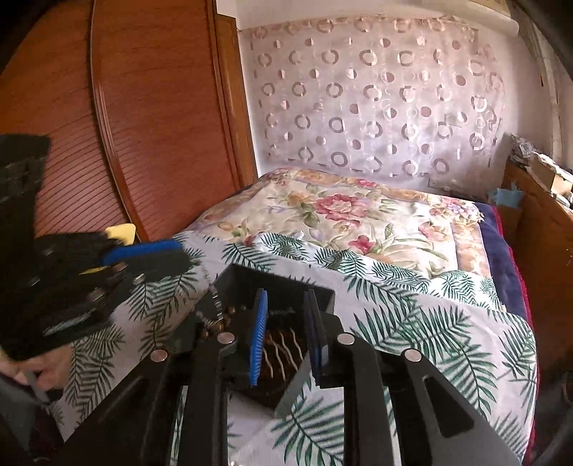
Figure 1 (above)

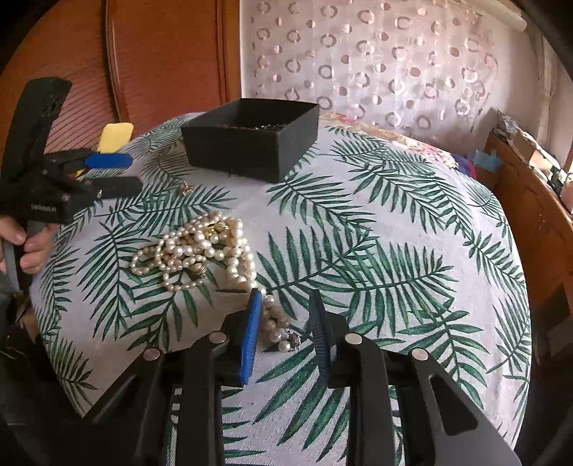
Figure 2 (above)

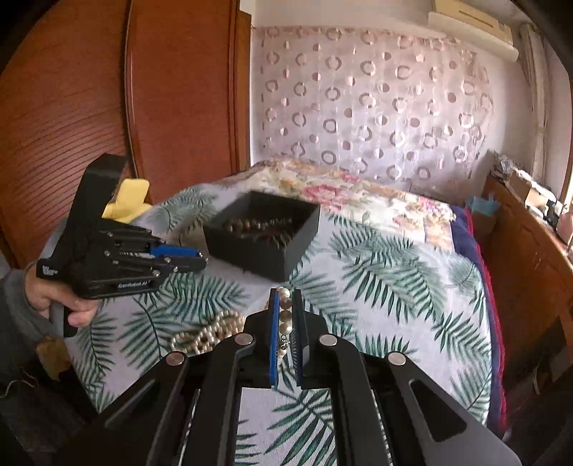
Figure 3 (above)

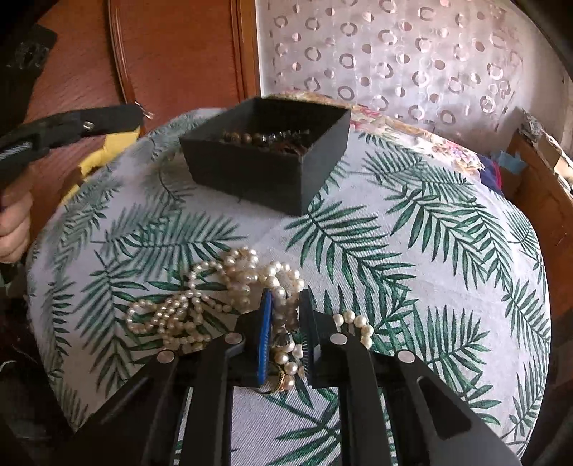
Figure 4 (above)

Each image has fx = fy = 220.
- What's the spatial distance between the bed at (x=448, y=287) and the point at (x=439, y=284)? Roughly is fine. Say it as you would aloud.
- one centimetre
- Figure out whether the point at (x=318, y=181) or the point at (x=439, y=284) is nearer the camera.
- the point at (x=439, y=284)
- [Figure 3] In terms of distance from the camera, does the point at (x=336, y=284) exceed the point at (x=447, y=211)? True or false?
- false
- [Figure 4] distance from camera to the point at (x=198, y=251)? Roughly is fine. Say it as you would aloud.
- sixteen centimetres
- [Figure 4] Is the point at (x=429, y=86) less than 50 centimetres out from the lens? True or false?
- false
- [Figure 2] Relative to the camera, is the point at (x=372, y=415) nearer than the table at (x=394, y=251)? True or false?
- true
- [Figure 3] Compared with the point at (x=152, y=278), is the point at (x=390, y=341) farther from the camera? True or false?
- true
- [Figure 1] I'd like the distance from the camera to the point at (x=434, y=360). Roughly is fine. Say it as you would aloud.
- seventeen centimetres
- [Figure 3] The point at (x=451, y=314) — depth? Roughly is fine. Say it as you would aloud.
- twenty-two centimetres
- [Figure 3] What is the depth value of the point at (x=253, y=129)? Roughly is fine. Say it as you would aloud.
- two hundred nineteen centimetres
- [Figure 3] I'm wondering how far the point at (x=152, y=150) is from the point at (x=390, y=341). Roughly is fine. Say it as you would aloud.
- one hundred ten centimetres
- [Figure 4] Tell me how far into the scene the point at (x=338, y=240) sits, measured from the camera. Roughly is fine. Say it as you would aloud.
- sixteen centimetres
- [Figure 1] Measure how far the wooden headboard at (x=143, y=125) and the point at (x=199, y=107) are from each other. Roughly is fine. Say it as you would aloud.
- thirty-four centimetres
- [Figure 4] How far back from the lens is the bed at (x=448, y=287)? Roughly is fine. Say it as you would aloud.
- thirteen centimetres
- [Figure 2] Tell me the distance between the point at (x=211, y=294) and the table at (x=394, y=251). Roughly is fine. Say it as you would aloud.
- fourteen centimetres
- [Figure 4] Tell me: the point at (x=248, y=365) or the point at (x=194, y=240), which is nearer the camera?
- the point at (x=248, y=365)
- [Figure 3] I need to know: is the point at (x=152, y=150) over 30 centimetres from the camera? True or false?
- true
